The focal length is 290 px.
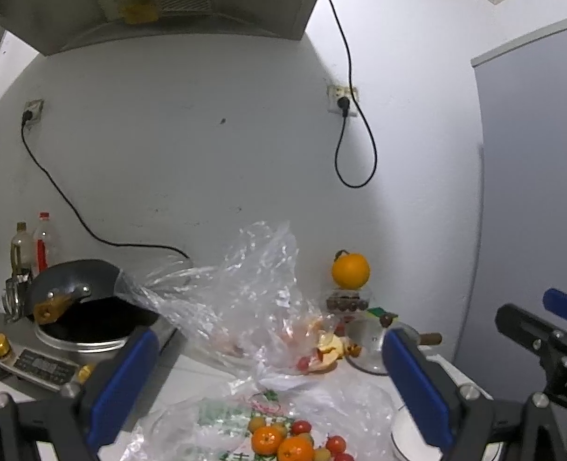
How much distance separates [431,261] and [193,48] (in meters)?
0.993

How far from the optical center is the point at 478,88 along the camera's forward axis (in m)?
0.596

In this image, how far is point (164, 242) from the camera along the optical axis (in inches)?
28.52

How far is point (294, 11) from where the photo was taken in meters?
0.586

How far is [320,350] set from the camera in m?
0.527

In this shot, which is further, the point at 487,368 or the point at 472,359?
the point at 472,359

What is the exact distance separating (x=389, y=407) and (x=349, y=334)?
242 mm

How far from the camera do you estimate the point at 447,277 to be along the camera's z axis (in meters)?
0.867

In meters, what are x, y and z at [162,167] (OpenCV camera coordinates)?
(-0.321, -0.174, 0.710)

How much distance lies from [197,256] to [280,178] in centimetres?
30.3

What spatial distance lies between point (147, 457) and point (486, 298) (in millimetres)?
791

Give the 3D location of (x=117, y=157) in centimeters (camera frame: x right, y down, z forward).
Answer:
(-45.9, -21.3, 68.5)

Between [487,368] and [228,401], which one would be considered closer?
[228,401]

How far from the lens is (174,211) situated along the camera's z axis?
0.723 meters

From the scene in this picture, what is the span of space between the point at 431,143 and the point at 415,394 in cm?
93.2

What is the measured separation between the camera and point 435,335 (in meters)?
0.544

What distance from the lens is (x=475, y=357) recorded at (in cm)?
59.4

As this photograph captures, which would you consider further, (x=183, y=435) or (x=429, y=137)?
(x=429, y=137)

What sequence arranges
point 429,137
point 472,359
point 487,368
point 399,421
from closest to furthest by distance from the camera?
1. point 399,421
2. point 487,368
3. point 472,359
4. point 429,137

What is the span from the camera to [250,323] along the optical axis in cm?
47.3

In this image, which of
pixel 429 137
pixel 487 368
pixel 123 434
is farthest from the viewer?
pixel 429 137

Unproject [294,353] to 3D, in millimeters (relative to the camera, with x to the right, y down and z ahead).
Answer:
(22, 222, 486)

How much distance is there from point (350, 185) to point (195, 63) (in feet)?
1.877
